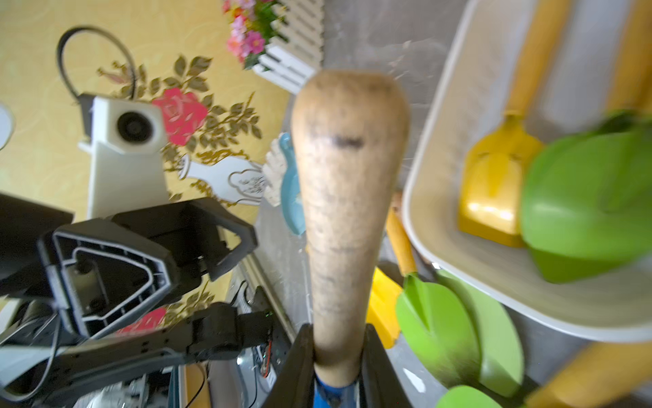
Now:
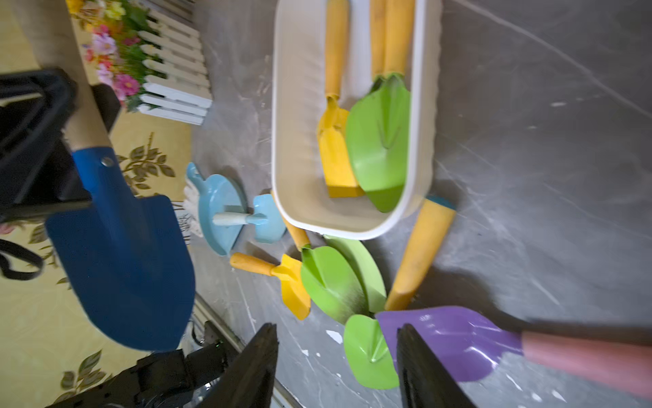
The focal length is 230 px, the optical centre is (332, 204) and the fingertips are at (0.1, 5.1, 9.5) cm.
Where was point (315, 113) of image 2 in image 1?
[471, 127]
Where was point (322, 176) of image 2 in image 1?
[455, 203]
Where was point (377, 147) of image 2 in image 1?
[586, 205]
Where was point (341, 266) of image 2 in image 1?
[458, 317]
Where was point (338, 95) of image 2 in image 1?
[525, 116]
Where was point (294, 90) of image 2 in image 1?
[460, 96]
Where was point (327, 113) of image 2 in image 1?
[500, 134]
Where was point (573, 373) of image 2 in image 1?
out of view
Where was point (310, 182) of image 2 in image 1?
[439, 204]
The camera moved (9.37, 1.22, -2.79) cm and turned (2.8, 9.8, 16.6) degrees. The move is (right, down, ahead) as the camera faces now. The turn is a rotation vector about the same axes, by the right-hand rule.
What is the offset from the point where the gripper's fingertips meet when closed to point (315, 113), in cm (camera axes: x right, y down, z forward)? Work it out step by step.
In image 1: (471, 127)
Lens distortion: small
Without the rotation = (471, 127) rotated by (-2.8, -9.8, -16.6) degrees = (398, 117)
Parallax in x = 398 - 315 = 83 px
Pixels from centre = 398 - 332 = 66 px
Depth = (focal length × move right - pixels from centre × move ahead) / parallax = (230 × 9.37 - 66 × (-2.79)) / 83 = (2155.1 - (-184.14)) / 83 = 2339.24 / 83 = 28.2 cm
Right of the camera ≈ -2.1 cm
Down from the camera ≈ -10.5 cm
From the fingertips = (right, down, depth) - fingertips = (-2.1, -10.5, 28.2) - (0.1, 5.1, 9.5) = (-2.2, -15.6, 18.7) cm
Between the fingers? no
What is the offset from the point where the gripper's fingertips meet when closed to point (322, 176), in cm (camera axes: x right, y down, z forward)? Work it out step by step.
In image 1: (455, 203)
Lens distortion: small
Without the rotation = (455, 203) rotated by (-2.8, -9.8, -16.6) degrees = (405, 187)
Parallax in x = 405 - 322 = 83 px
Pixels from centre = 405 - 332 = 73 px
Depth = (focal length × move right - pixels from centre × move ahead) / parallax = (230 × 9.37 - 73 × (-2.79)) / 83 = (2155.1 - (-203.67)) / 83 = 2358.77 / 83 = 28.4 cm
Right of the camera ≈ -1.3 cm
Down from the camera ≈ -3.2 cm
From the fingertips = (right, down, depth) - fingertips = (-1.3, -3.2, 28.4) - (0.1, 5.1, 9.5) = (-1.4, -8.3, 18.9) cm
Between the fingers? no
